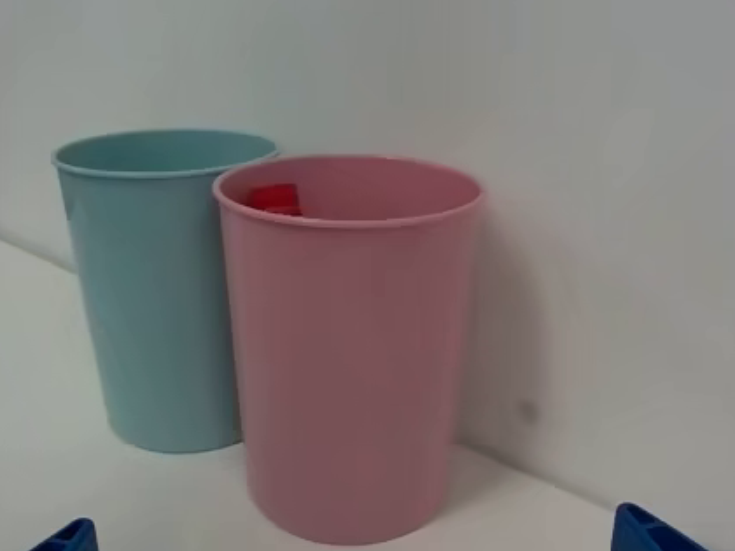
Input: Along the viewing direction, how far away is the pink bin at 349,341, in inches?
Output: 14.9 in
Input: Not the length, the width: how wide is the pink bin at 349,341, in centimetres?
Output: 13.8 cm
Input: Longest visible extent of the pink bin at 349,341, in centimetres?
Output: 26.2 cm
